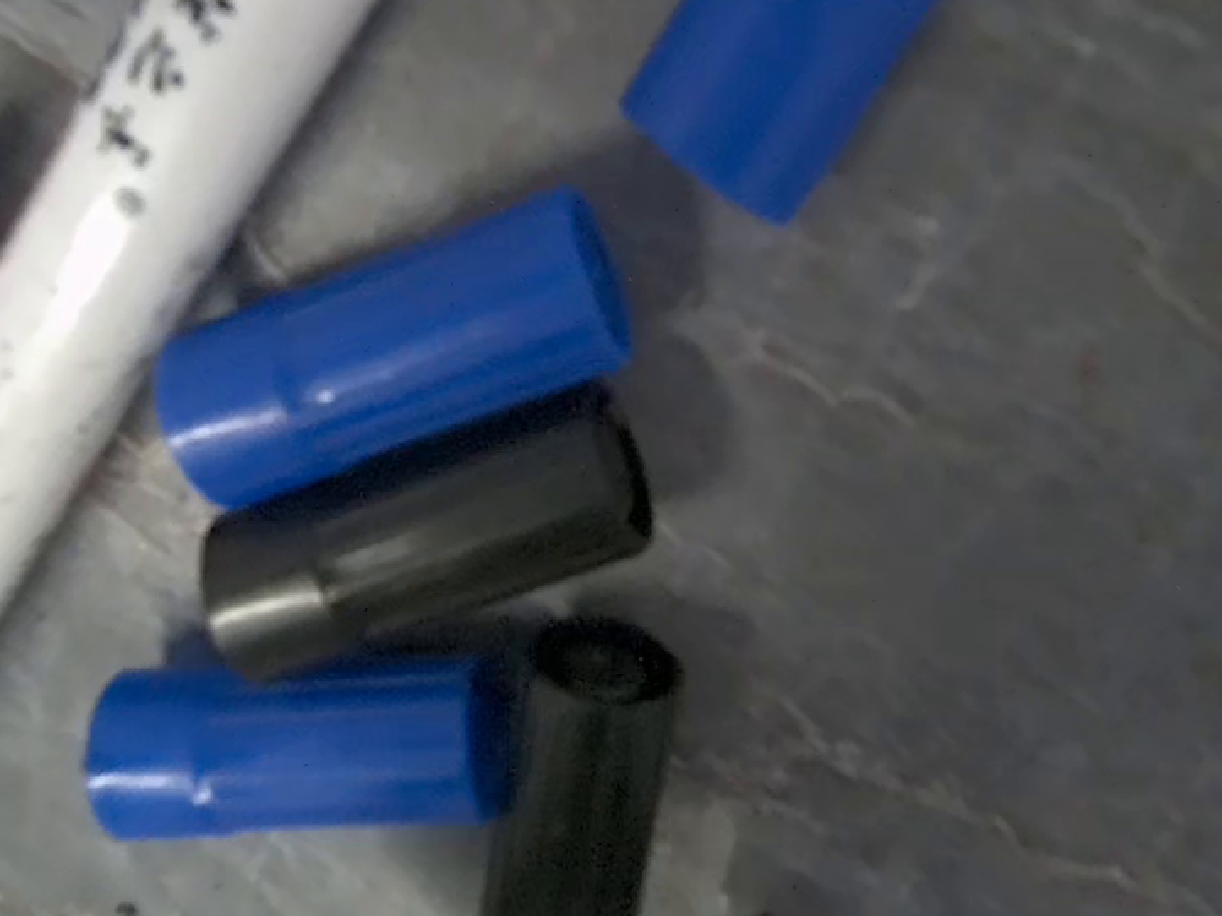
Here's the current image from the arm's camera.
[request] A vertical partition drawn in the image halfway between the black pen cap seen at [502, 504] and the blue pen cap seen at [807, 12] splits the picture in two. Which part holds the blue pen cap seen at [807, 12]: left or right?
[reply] Right
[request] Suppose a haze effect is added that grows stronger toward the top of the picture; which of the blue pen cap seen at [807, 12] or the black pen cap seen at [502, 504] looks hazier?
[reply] The blue pen cap
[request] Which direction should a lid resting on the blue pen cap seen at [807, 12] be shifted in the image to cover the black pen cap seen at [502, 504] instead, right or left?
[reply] Left
